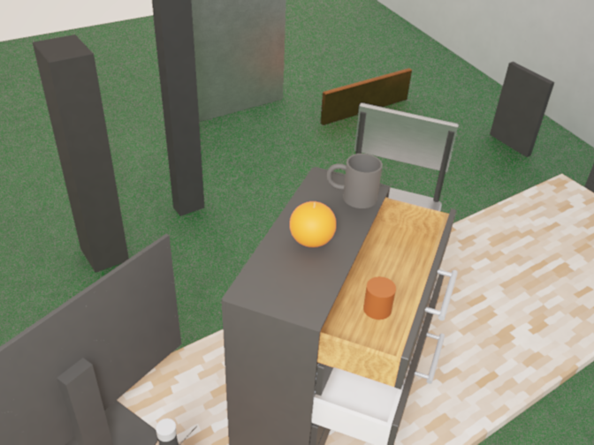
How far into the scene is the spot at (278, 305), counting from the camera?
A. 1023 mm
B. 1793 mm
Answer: A.
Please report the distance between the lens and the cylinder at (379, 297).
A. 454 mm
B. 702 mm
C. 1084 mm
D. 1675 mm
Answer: C.
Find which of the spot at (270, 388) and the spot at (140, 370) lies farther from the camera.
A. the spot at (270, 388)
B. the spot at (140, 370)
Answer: B.
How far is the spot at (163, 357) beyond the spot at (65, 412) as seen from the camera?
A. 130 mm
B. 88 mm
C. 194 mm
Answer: C.
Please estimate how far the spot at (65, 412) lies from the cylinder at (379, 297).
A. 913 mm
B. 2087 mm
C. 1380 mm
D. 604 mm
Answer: D.
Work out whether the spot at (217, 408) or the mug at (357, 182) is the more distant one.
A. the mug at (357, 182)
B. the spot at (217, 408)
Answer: B.
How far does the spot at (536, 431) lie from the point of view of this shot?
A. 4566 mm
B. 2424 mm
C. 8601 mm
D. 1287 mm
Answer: B.
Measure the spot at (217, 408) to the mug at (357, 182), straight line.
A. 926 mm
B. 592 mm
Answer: B.
